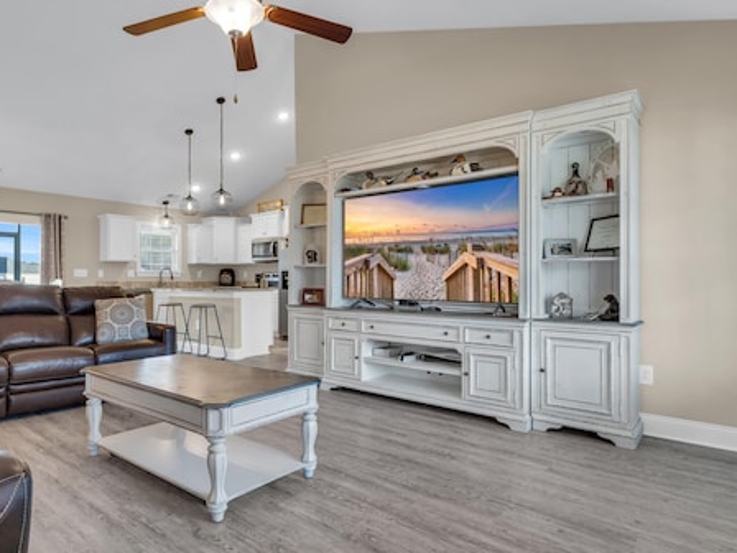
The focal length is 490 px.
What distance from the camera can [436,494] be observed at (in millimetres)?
2417

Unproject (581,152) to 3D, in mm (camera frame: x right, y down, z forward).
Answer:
(1523, -904, 3792)

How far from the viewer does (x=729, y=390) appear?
130 inches

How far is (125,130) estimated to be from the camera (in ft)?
19.1

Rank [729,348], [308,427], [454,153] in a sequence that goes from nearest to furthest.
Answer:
[308,427]
[729,348]
[454,153]

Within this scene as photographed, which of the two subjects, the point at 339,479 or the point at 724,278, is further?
the point at 724,278

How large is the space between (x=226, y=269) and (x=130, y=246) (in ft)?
6.69

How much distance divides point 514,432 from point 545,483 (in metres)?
0.86

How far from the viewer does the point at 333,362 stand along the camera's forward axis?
452cm

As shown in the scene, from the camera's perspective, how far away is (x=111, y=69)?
4639mm

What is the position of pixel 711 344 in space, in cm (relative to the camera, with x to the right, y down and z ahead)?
(213, 43, 336)

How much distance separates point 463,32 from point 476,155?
3.44 ft

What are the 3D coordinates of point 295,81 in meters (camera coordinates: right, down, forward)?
(-0.87, -2.25, 5.59)

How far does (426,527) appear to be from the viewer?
6.86ft

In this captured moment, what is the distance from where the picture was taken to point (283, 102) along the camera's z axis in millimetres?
6022

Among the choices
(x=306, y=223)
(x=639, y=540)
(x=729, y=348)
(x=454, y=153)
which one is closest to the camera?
(x=639, y=540)

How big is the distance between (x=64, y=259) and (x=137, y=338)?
391cm

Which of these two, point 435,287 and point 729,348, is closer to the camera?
point 729,348

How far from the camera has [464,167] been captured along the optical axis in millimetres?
4109

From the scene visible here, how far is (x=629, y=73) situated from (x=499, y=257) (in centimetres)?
149

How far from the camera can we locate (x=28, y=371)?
327cm

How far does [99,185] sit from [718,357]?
7561 mm

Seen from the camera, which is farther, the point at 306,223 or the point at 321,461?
the point at 306,223
